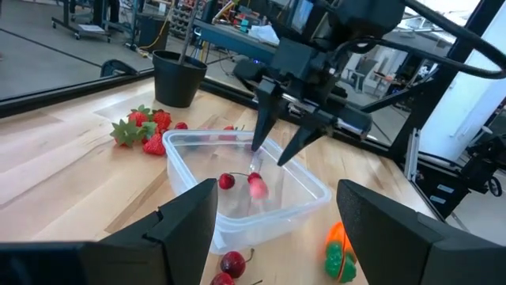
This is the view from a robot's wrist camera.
(1) Please say distance from gripper finger tip until the strawberry at x=139, y=115.
Solution: approximately 364 millimeters
